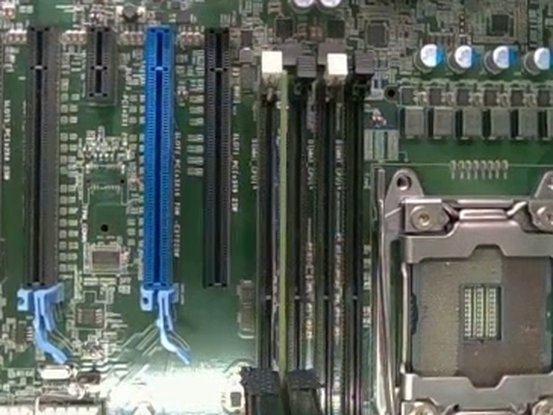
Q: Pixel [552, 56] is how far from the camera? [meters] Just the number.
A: 0.215
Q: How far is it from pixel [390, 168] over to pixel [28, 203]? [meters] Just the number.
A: 0.130
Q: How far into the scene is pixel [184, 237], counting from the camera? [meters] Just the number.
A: 0.214
